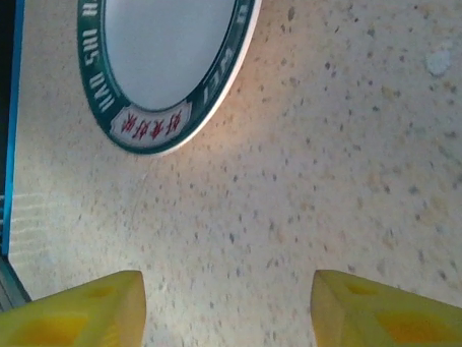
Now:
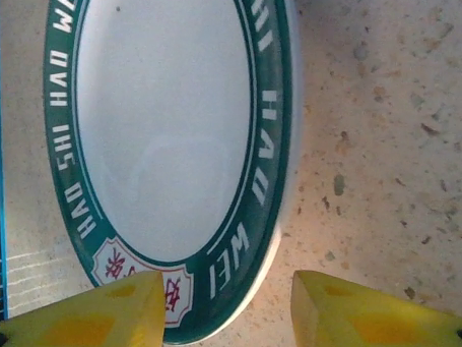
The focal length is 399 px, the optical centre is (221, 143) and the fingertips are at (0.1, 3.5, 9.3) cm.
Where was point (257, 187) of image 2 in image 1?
[240, 17]
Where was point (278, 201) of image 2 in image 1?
[251, 10]
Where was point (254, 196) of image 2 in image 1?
[237, 23]
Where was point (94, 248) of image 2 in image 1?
[112, 116]
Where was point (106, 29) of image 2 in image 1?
out of view
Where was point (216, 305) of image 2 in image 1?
[207, 104]
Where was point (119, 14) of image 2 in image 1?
out of view
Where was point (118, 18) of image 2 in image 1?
out of view
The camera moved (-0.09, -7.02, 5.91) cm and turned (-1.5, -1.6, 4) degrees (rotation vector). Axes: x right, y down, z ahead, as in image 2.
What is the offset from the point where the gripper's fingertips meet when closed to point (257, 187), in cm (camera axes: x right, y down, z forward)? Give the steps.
Match in image 1: (240, 17)
Lens distortion: small
Corrected for the turn = (240, 17) rotated by (1.5, 1.6, -4) degrees = (242, 4)
Disparity in y = 4 − 187 = -183 px
Pixels from centre = 4 − 143 = -139 px
Depth = (focal length × move down − pixels from centre × move ahead) / disparity = (399 × (-7.02) − (-139) × 5.91) / (-183) = (-2800.98 − (-821.49)) / (-183) = -1979.49 / (-183) = 10.8 cm
Right of the camera = (x − centre x) × depth / focal length = (257 − 221) × 10.8 / 399 = 1.0 cm
Down from the camera = (y − centre y) × depth / focal length = (187 − 143) × 10.8 / 399 = 1.2 cm
From the fingertips = (right, down, depth) − fingertips = (1.0, 1.2, 10.8) − (0.1, 3.5, 9.3) = (0.9, -2.3, 1.5) cm
Would the fingertips close on that exact spot? no
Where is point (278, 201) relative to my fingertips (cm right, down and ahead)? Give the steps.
Match in image 1: (251, 10)
Lens distortion: small
Corrected for the turn = (251, 10) rotated by (1.5, 1.6, -4) degrees = (253, -4)
Disparity in y = -4 − 201 = -205 px
Pixels from centre = -4 − 143 = -147 px
Depth = (focal length × move down − pixels from centre × move ahead) / disparity = (399 × (-7.02) − (-147) × 5.91) / (-205) = (-2800.98 − (-868.77)) / (-205) = -1932.21 / (-205) = 9.4 cm
Right of the camera = (x − centre x) × depth / focal length = (278 − 221) × 9.4 / 399 = 1.3 cm
Down from the camera = (y − centre y) × depth / focal length = (201 − 143) × 9.4 / 399 = 1.4 cm
From the fingertips = (right, down, depth) − fingertips = (1.3, 1.4, 9.4) − (0.1, 3.5, 9.3) = (1.2, -2.1, 0.1) cm
Would the fingertips close on that exact spot? maybe
